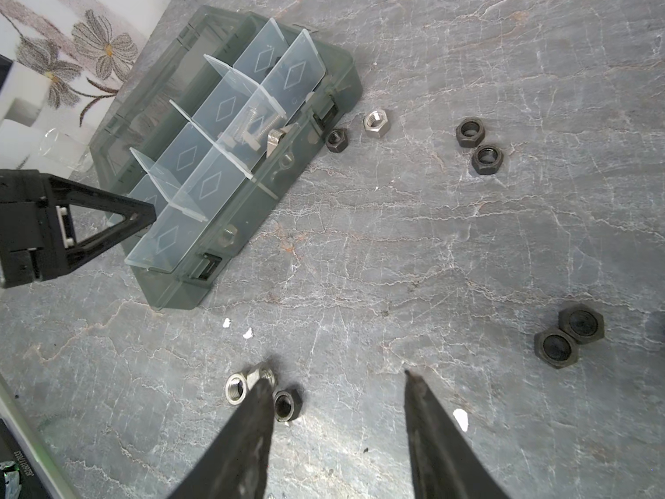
If the silver nut at (377,123) and the black nut at (581,320) were towed in a line straight toward the camera, would the silver nut at (377,123) be in front?
[1] no [2] yes
1

To put a marker next to the black nut at (581,320) on the side nearest the silver nut at (377,123), should it go on the right or left of the black nut at (581,320) in the photo?
[1] right [2] left
2

If this photo were flipped vertically, top to bottom, would the silver nut at (377,123) be on the left or right side of the black nut at (581,320)?
[1] left [2] right
1

